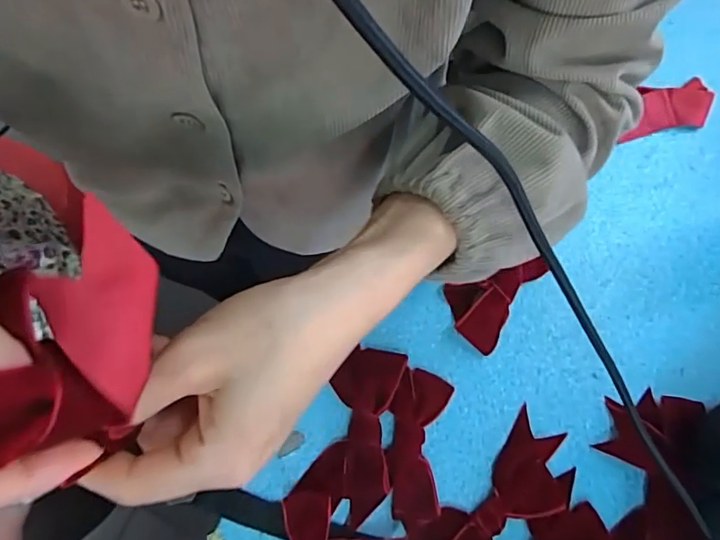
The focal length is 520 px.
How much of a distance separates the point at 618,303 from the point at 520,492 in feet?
0.62

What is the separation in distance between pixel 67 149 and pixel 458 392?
1.157ft

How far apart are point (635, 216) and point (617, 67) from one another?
28.7 centimetres

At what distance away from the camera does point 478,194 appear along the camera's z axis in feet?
0.75

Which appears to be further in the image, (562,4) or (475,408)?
(475,408)

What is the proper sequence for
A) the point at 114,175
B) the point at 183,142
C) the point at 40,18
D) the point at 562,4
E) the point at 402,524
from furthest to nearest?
1. the point at 402,524
2. the point at 114,175
3. the point at 183,142
4. the point at 562,4
5. the point at 40,18

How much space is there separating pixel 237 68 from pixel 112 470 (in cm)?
16.5

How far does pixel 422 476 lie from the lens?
440mm

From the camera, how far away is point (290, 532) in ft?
1.41

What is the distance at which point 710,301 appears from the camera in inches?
18.75

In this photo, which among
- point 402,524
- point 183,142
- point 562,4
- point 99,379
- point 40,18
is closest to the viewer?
point 99,379

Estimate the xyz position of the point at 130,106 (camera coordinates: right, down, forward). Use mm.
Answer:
(-106, -76, 240)

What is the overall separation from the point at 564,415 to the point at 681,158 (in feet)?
0.91

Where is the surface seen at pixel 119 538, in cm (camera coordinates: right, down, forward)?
(-48.2, 53.5, 109.1)

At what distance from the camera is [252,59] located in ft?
0.71

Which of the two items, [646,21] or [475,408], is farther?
[475,408]

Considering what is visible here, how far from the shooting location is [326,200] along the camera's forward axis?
13.62 inches

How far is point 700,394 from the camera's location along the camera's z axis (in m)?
0.45

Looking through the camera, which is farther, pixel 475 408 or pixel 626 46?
pixel 475 408

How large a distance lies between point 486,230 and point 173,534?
1106 mm

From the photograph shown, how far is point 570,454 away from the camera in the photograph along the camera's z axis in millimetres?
452

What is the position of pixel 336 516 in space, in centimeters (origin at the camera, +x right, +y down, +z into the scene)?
(-1.9, 20.0, 44.2)

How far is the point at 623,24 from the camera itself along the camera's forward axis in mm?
236
